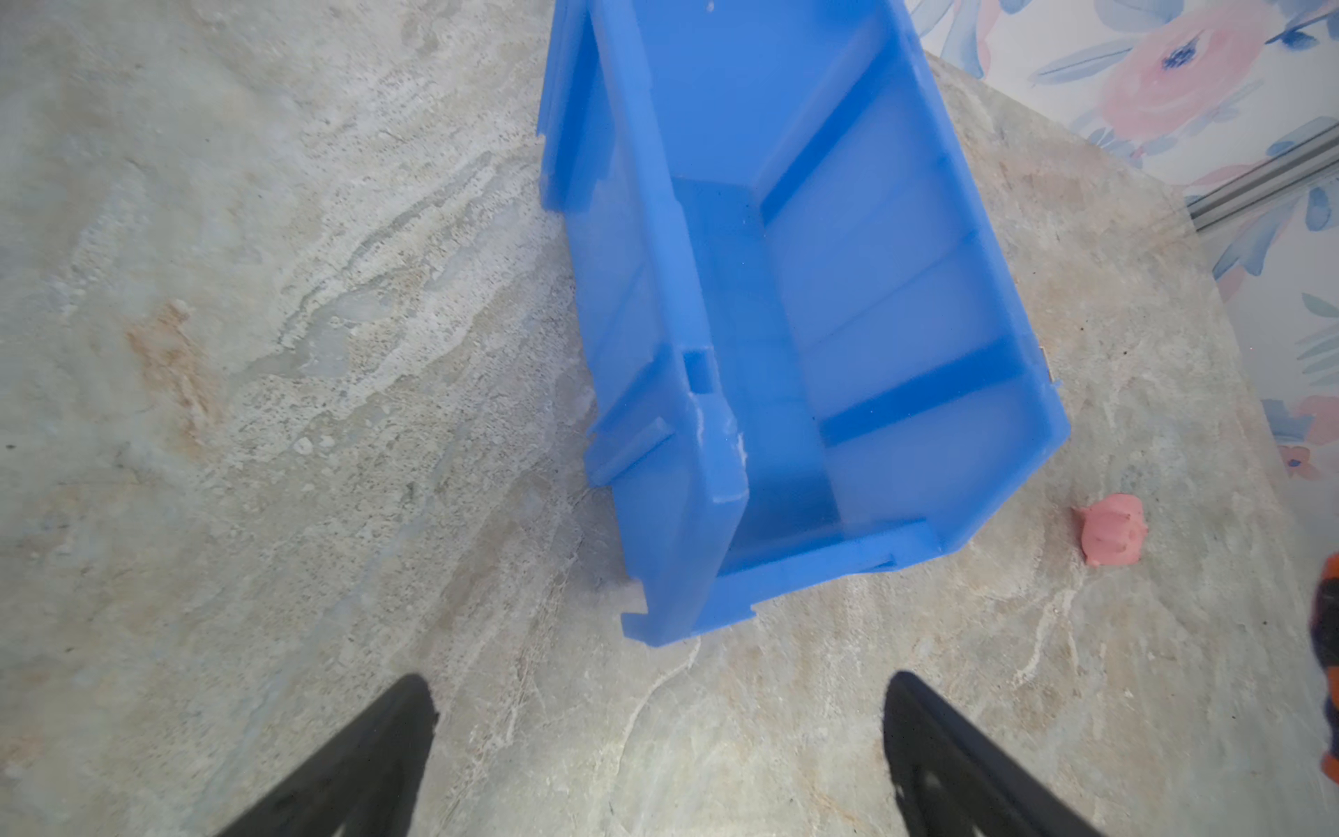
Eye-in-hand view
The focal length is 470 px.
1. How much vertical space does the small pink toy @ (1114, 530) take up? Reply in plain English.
I'd say 24mm.
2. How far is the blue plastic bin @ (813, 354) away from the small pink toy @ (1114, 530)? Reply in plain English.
They're about 252mm apart.
